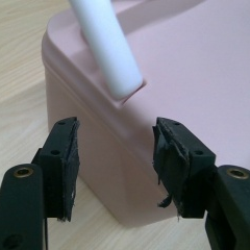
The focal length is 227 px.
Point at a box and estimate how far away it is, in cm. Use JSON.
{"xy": [190, 94], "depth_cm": 14.0}
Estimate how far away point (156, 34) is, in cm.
15.6
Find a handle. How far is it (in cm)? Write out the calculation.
Position in the image: (110, 49)
Edges: (92, 52), (125, 38)
Apparent size = sqrt((125 - 92)**2 + (52 - 38)**2) = 36 px
Physical size ~ 2.0 cm
Distance from the camera = focal length * physical size / apparent size = 227 * 2.0 / 36 = 12.6 cm
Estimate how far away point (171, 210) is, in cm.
15.0
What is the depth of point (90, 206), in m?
0.233
